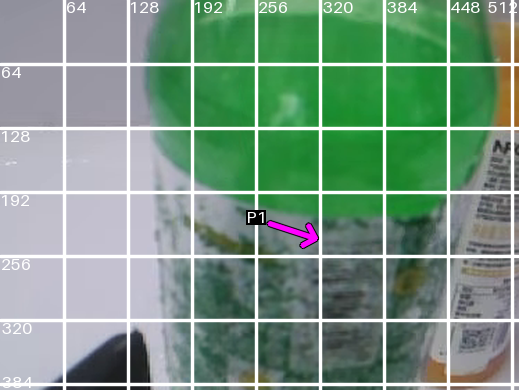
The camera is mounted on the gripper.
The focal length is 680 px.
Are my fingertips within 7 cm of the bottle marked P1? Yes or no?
yes
